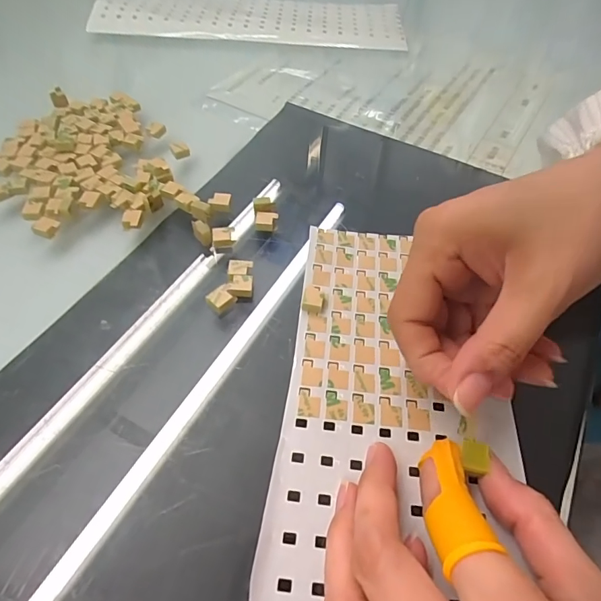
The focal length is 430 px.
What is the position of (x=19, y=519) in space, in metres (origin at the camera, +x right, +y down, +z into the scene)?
(-0.542, 0.421, 0.833)

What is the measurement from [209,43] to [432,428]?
37.1cm

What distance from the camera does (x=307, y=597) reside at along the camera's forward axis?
14.8 cm

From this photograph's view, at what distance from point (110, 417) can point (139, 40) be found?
32.66 inches

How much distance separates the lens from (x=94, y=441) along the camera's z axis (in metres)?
0.961

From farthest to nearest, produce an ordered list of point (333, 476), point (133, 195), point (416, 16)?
1. point (416, 16)
2. point (133, 195)
3. point (333, 476)

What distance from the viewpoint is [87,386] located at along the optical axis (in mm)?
856

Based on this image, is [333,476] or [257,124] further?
[257,124]

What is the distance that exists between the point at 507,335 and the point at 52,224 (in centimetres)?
23.4

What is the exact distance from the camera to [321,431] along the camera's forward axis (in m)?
0.183

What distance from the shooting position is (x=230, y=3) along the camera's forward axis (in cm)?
42.3

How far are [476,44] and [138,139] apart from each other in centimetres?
84.4

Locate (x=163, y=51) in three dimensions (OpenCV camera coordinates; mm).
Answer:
(-122, -222, 385)

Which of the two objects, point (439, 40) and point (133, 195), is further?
point (439, 40)

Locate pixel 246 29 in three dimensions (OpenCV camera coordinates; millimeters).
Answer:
(-49, -245, 392)

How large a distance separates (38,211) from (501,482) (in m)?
0.267

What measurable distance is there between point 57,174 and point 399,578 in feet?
0.905

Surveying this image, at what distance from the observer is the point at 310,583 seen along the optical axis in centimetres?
15.1

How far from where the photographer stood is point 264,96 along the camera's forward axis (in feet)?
1.128

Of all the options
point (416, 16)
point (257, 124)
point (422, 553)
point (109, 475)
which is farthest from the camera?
point (109, 475)

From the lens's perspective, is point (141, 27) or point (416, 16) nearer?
point (141, 27)

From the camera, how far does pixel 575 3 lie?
71.9cm

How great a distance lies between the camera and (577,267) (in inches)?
5.97
